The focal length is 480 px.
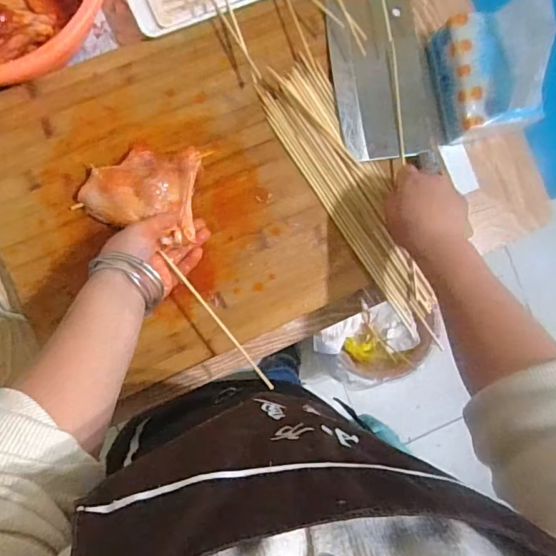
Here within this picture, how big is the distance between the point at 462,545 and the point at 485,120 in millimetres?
485

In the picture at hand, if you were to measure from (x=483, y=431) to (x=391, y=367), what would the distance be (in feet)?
2.40

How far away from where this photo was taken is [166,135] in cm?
52.7

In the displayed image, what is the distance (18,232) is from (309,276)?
0.31m

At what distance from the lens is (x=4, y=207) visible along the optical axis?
494mm

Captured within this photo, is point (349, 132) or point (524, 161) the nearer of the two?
point (349, 132)

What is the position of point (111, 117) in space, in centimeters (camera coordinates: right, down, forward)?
(-17.7, -17.0, 51.6)

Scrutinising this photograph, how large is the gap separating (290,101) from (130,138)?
179 millimetres

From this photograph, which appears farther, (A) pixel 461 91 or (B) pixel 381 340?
(B) pixel 381 340

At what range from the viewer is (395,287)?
55.1 centimetres

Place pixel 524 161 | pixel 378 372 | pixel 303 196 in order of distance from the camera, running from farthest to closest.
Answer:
1. pixel 378 372
2. pixel 524 161
3. pixel 303 196

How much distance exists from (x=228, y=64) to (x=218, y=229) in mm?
181

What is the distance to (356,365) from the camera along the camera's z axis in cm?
108.9

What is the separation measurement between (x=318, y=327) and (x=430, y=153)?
0.24 metres

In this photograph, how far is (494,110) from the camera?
0.56m

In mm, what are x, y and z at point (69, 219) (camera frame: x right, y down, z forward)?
(-221, -61, 508)

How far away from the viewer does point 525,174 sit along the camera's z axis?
0.63m

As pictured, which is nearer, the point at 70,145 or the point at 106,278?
the point at 106,278

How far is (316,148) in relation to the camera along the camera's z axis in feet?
1.79

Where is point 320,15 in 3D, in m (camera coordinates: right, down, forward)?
(0.048, -0.293, 0.553)

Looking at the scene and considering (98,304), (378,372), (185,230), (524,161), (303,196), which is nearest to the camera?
(98,304)

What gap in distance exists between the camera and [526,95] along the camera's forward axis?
519mm

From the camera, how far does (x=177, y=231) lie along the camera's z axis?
0.48 m
